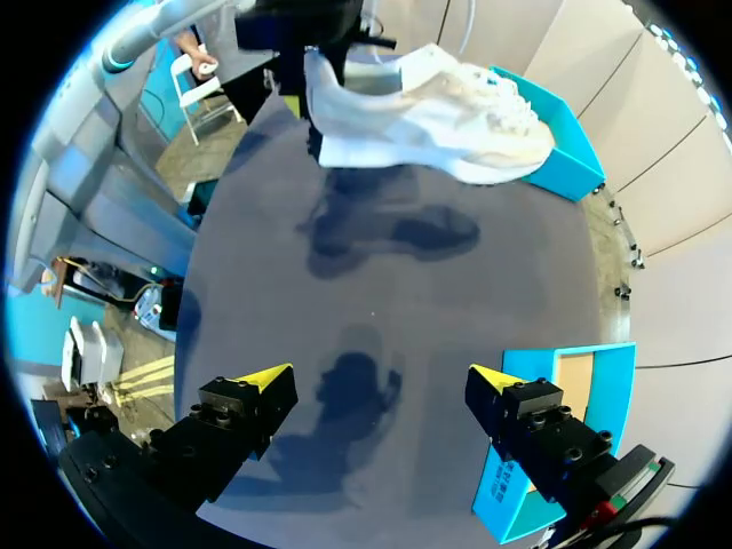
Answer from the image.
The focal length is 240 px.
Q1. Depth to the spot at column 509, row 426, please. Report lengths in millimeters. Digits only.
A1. 69

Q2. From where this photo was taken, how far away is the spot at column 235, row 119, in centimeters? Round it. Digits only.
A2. 143

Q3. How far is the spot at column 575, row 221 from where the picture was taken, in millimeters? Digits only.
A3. 485

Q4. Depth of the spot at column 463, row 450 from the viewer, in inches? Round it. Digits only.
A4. 14

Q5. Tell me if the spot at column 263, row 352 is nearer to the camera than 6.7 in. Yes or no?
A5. no

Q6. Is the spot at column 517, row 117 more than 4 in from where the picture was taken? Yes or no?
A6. yes

